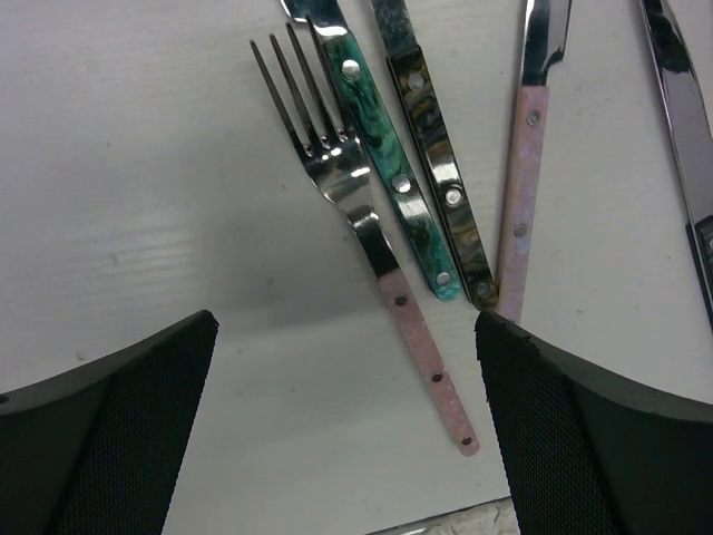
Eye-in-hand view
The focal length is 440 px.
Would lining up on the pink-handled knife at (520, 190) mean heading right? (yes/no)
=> yes
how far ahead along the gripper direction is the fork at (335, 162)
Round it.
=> Looks like 0.06 metres.
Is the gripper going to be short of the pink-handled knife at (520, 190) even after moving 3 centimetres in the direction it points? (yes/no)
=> yes
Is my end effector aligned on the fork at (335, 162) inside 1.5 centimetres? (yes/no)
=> no
